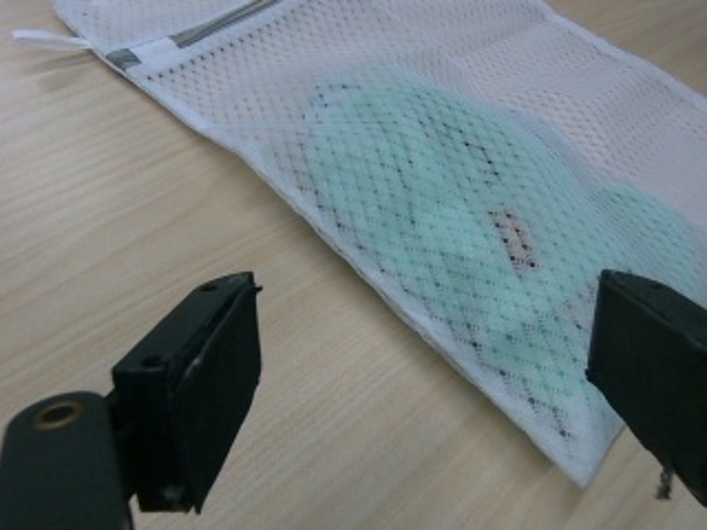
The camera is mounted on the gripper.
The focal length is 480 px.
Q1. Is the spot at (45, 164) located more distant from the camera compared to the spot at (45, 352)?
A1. yes

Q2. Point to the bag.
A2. (537, 166)

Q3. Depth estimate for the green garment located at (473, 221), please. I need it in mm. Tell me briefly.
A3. Roughly 205 mm from the viewpoint.

